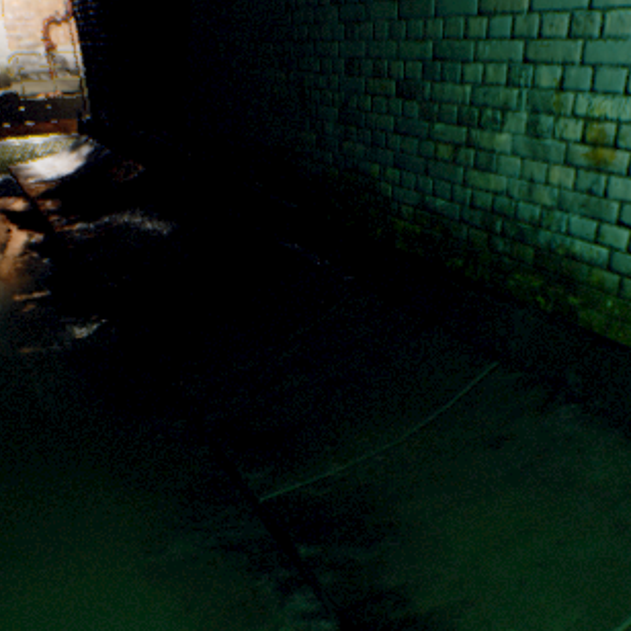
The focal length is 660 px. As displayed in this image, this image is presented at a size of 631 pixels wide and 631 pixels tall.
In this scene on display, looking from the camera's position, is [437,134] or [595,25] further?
[437,134]

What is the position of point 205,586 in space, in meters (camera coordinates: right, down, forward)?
(-0.44, 1.08, 2.44)

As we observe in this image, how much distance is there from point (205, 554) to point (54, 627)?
0.65 m

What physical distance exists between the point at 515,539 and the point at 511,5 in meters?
2.23

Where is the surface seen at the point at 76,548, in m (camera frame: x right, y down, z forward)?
(-1.03, 1.01, 2.65)

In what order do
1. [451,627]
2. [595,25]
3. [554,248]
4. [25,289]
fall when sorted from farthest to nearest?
[25,289] > [554,248] > [595,25] > [451,627]

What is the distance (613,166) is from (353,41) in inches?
78.5

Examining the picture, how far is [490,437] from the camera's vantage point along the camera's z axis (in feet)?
9.42

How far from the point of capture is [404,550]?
2.43 metres

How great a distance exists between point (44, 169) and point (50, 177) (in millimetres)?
750

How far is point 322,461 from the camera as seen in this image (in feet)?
9.81

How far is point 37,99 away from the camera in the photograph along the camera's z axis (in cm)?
2222

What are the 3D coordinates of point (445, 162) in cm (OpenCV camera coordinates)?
(66, -75, 361)

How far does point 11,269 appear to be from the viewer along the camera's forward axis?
6.28 meters

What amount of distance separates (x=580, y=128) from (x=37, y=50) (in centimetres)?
2474

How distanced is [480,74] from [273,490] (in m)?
2.15

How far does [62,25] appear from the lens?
23818 millimetres

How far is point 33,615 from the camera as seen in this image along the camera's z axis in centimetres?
229

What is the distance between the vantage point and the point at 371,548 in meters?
2.45

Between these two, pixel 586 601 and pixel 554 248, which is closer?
pixel 586 601

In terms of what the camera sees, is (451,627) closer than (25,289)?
Yes

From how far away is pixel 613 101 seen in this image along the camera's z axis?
270 centimetres

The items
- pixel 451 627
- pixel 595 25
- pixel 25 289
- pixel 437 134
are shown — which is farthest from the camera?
pixel 25 289
